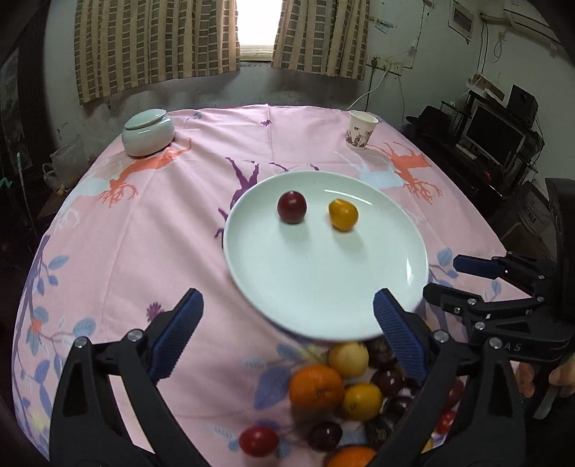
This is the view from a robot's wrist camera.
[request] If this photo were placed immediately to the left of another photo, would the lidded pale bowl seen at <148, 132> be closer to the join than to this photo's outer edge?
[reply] No.
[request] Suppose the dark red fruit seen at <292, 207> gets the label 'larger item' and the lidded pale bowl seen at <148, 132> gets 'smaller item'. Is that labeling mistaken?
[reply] Yes.
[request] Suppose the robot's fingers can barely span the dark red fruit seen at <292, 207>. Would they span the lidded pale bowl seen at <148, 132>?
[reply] No.
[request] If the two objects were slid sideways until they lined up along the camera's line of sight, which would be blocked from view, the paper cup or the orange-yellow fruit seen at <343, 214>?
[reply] The paper cup.
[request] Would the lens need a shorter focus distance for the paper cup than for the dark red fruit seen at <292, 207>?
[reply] No.
